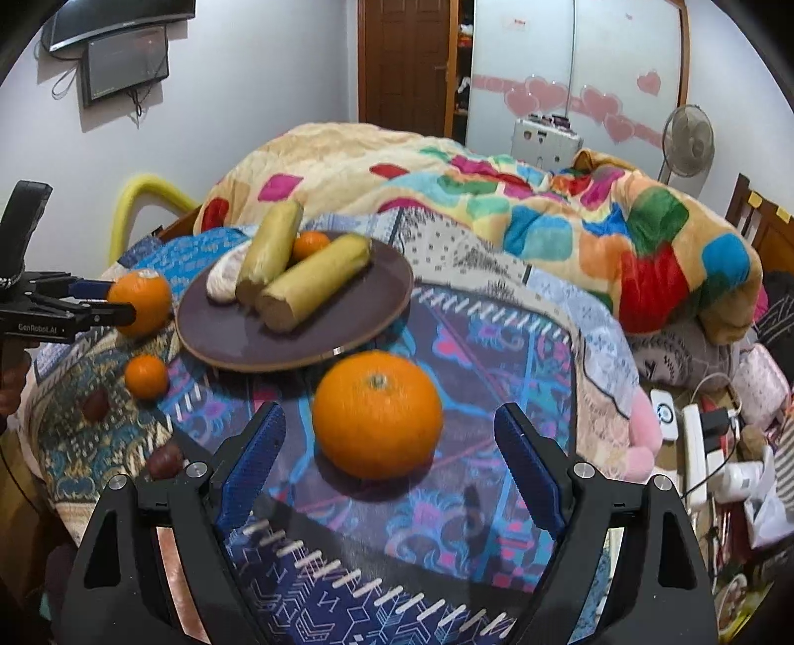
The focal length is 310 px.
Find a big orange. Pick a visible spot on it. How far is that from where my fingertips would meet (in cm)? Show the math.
Where the fingertips would meet: pixel (390, 413), depth ≈ 12.9 cm
Big orange: pixel (376, 408), depth ≈ 12.4 cm
Ahead = object depth − fingertip depth = 12.4 − 12.9 = -0.5 cm
Right of the fingertips ≈ -0.6 cm
Down from the fingertips ≈ -0.4 cm
Straight-line distance = √(ahead² + right² + down²) = √((-0.5)² + (-0.6)² + (-0.4)²) = 0.9 cm
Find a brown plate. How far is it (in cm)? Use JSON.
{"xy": [224, 337], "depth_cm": 20.4}
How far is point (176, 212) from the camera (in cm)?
112.0
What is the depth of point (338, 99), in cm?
205.7
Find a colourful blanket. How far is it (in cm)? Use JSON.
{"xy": [596, 225], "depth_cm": 49.6}
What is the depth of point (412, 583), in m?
0.101
